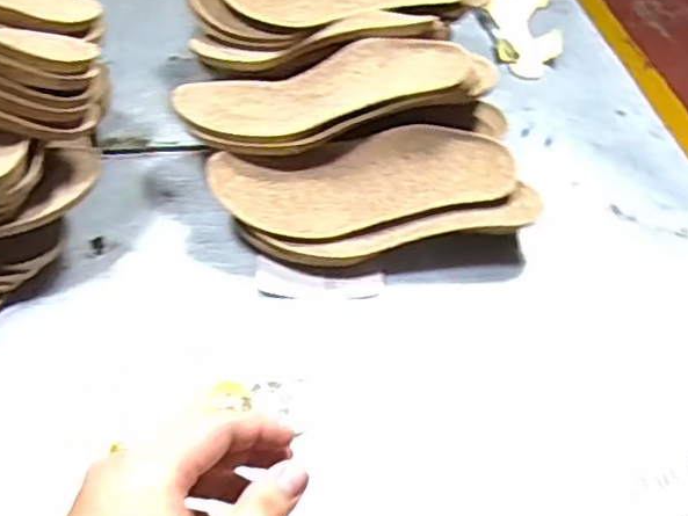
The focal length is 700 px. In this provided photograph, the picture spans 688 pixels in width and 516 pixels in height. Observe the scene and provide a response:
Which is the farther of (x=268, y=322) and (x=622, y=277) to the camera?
(x=622, y=277)

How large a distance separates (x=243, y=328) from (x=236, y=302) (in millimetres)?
26

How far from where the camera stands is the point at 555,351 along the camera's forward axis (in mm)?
561

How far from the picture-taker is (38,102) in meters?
0.490

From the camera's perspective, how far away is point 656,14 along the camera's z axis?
5.880 ft

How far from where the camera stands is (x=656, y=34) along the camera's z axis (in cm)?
173.9

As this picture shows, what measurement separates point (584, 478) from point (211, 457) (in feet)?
0.938

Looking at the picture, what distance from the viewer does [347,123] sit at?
57.4 cm

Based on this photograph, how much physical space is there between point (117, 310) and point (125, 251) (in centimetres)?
6.6

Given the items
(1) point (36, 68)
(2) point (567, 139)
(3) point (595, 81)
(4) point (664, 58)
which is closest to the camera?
(1) point (36, 68)

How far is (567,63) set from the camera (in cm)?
82.0

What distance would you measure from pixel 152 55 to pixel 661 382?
62.1 centimetres

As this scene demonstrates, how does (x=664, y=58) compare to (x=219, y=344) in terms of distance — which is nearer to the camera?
(x=219, y=344)

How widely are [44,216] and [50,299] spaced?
0.261 feet

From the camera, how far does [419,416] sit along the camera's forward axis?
0.512m

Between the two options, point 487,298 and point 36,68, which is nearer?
point 36,68

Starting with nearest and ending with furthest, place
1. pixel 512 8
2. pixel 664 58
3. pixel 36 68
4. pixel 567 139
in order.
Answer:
pixel 36 68, pixel 567 139, pixel 512 8, pixel 664 58

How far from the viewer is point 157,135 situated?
0.698 m

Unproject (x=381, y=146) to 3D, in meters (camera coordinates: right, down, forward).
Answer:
(0.031, -0.093, 0.585)

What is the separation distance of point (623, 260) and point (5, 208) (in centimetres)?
50.7

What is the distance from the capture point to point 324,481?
470mm

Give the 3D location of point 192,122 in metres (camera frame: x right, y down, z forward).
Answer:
(-0.128, -0.114, 0.589)

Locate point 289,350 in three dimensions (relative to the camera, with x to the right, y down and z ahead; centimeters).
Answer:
(-4.2, 7.1, 53.6)
